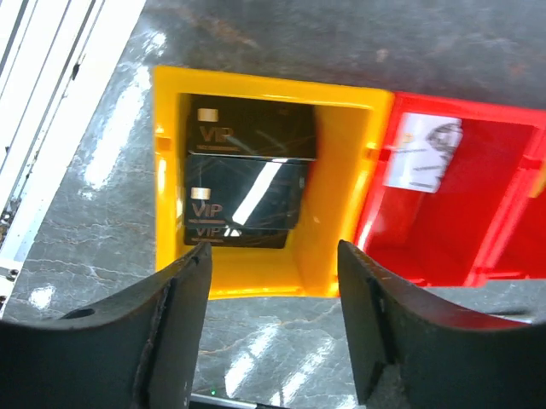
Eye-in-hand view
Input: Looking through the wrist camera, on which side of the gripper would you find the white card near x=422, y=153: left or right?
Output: right
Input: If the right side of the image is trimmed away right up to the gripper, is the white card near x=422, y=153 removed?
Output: yes
